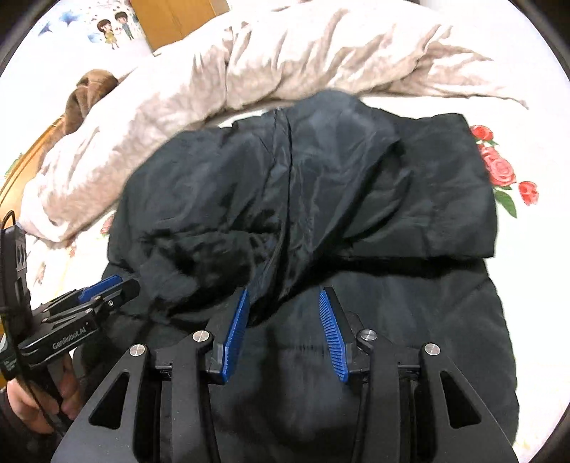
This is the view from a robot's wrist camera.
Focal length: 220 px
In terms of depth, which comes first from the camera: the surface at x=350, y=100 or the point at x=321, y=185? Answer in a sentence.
Between the surface at x=350, y=100 and the point at x=321, y=185, the one more in the foreground is the point at x=321, y=185.
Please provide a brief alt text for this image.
Gripper jaws before rumpled black fabric on a bed
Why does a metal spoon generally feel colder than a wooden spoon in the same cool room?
Metal conducts heat away from the skin faster than wood does.
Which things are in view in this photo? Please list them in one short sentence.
The photo shows dark folded fabric, a pale bunched cover, a floral-patterned white sheet, a brown furry item, black gripper parts with blue strips, and part of a hand.
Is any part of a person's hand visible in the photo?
Yes, part of a hand is visible at the lower left.
